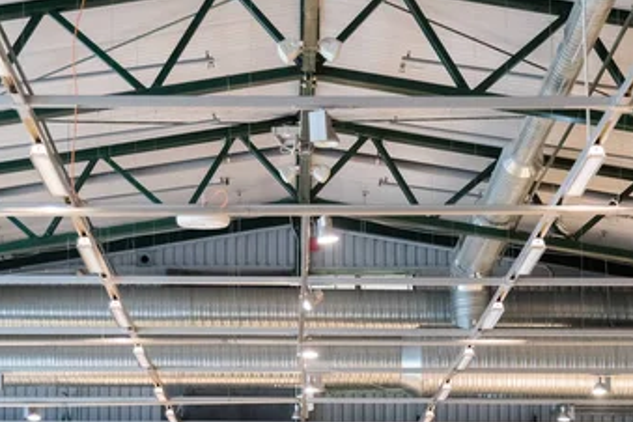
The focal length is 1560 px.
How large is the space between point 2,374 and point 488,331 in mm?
9096

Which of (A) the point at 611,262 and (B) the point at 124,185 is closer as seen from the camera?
(B) the point at 124,185

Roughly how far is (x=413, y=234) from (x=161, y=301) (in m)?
7.15

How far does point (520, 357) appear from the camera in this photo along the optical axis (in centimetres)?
2797

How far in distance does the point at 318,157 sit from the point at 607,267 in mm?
13331

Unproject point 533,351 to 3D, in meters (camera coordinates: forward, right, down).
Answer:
(27.87, 3.86, 2.51)

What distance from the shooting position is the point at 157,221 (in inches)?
1014

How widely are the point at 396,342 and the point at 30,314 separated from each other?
20.9 ft

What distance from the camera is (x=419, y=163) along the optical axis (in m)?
26.2

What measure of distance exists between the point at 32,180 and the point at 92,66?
5420 mm

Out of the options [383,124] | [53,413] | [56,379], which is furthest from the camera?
[53,413]

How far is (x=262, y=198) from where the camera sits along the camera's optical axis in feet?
98.4

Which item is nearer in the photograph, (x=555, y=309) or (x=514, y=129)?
(x=514, y=129)

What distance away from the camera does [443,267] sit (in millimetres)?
32123

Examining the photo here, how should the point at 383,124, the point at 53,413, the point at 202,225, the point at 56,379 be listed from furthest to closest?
the point at 53,413, the point at 56,379, the point at 383,124, the point at 202,225

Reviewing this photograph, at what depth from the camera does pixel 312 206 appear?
63.6 feet

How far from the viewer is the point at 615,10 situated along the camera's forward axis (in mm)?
18011

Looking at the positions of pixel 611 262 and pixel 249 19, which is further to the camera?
pixel 611 262

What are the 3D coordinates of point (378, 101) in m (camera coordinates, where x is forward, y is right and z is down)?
(14.78, 0.59, -1.04)

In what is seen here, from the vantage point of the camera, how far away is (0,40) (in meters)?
14.3

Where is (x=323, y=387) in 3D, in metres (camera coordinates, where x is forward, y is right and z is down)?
(29.79, 0.14, 3.35)

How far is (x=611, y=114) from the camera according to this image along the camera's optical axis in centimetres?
1584

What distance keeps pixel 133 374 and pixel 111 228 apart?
420 centimetres
